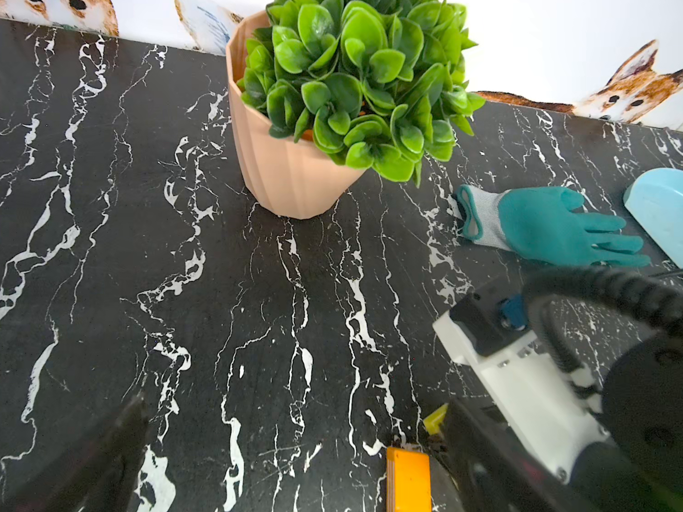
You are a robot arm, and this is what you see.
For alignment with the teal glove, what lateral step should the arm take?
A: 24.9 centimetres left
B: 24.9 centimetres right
B
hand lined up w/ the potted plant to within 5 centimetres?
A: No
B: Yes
A
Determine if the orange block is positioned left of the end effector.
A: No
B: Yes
A
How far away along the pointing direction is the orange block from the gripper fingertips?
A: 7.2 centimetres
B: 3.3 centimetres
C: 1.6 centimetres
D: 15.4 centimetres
A
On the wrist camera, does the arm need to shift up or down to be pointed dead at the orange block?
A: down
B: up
A
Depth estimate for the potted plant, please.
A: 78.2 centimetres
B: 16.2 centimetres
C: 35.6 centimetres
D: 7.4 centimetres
B
